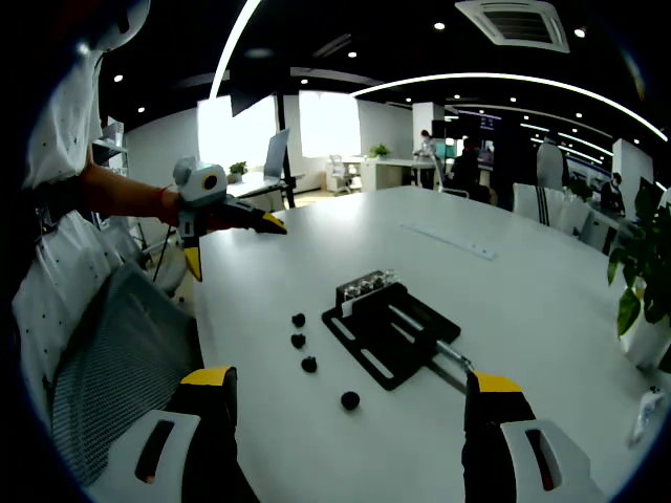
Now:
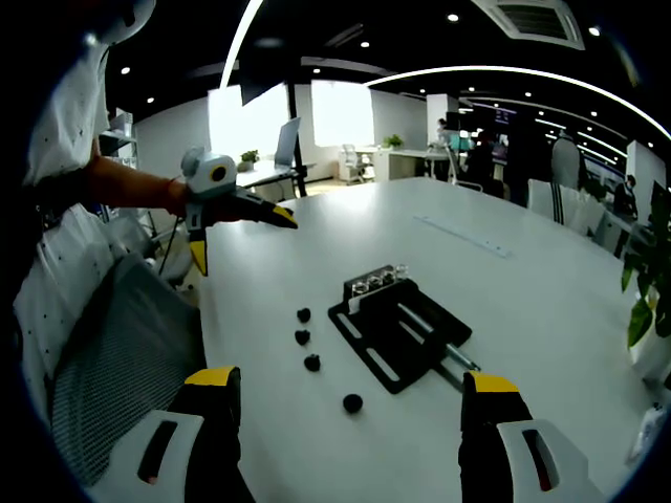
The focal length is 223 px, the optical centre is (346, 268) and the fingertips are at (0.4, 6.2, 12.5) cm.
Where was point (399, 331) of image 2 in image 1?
[392, 332]
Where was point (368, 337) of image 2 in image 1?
[361, 339]
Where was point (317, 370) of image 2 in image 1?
[313, 371]
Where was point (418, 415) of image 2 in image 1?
[414, 410]
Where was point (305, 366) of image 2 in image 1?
[302, 367]
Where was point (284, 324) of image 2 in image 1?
[280, 329]
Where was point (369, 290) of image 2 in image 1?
[361, 294]
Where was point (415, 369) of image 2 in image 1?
[408, 366]
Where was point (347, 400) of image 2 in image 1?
[345, 397]
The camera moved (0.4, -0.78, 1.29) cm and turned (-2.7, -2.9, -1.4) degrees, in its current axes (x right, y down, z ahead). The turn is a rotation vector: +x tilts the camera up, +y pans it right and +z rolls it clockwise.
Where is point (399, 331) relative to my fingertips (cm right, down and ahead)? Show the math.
In image 1: (392, 332)
Lens distortion: small
Without the rotation = (392, 332) rotated by (2.7, 2.9, 1.4) degrees = (402, 323)
Shift in y = 323 − 331 = -8 px, too small to triangulate
Depth ≈ 25.6 cm
Right of the camera ≈ 6.4 cm
Down from the camera ≈ 7.6 cm
Offset = (right, down, depth) − fingertips = (6.4, 7.6, 25.6) − (0.4, 6.2, 12.5) = (6.0, 1.4, 13.1) cm
Between the fingers? no
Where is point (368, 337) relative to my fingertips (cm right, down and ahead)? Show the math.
In image 1: (361, 339)
Lens distortion: small
Without the rotation = (361, 339) rotated by (2.7, 2.9, 1.4) degrees = (371, 328)
Shift in y = 328 − 337 = -9 px, too small to triangulate
Depth ≈ 26.0 cm
Right of the camera ≈ 2.6 cm
Down from the camera ≈ 8.3 cm
Offset = (right, down, depth) − fingertips = (2.6, 8.3, 26.0) − (0.4, 6.2, 12.5) = (2.2, 2.1, 13.5) cm
Between the fingers? no
